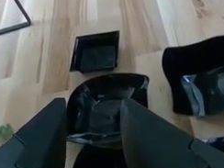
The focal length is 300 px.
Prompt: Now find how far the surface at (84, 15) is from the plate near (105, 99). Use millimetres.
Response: ~198 mm

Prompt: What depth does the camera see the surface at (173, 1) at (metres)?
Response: 0.460 m from the camera.

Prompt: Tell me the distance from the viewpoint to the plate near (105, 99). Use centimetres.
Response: Its depth is about 35.1 cm.

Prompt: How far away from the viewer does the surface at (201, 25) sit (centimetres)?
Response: 41.5 cm or so.

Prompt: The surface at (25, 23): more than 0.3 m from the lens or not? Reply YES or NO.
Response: YES

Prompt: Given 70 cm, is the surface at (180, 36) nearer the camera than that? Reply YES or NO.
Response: YES

